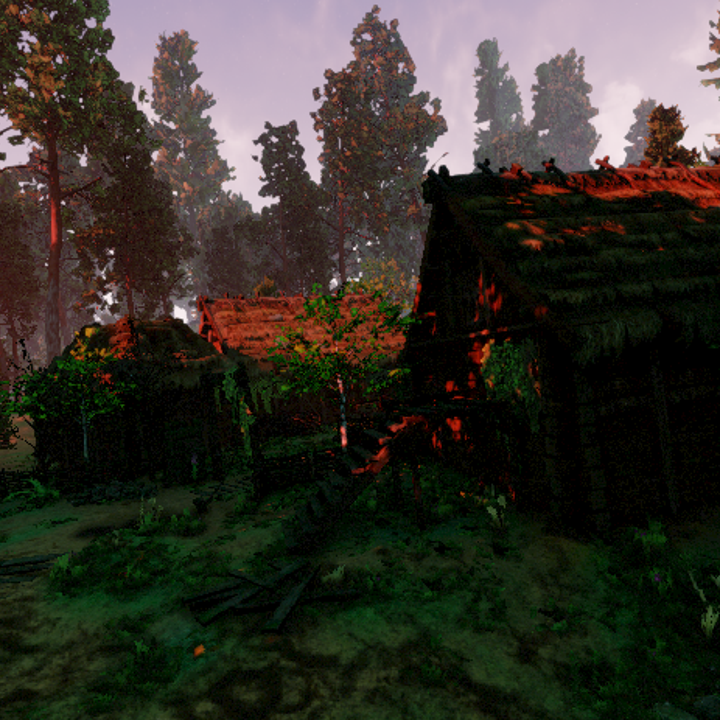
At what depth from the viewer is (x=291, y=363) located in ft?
46.0

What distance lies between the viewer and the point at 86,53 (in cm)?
4940

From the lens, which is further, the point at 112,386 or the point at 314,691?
the point at 112,386

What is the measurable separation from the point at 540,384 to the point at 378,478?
651cm

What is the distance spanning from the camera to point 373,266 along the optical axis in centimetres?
7209

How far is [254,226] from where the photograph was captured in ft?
217

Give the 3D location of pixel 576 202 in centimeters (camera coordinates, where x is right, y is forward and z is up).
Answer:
(534, 1224, 391)

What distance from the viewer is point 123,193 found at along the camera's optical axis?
55.0 m

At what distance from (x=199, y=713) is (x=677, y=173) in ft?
53.4

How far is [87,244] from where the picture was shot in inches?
2051

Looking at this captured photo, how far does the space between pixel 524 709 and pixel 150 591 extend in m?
6.10

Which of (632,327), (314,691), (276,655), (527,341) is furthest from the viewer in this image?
(527,341)

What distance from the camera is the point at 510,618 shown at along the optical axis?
7041 millimetres

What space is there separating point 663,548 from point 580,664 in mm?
2921

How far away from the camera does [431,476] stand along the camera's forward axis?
13.4 meters

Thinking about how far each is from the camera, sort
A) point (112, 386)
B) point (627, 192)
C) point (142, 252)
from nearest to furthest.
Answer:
point (627, 192) < point (112, 386) < point (142, 252)

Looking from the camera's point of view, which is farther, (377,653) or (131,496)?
(131,496)

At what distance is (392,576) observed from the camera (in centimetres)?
797

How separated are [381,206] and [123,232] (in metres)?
33.5

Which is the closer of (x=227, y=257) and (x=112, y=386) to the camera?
(x=112, y=386)

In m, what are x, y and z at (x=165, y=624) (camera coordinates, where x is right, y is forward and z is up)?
(-2.86, 7.39, -3.86)

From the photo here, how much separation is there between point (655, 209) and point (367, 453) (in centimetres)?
941

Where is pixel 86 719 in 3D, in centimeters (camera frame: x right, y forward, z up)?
(-298, 549, -389)
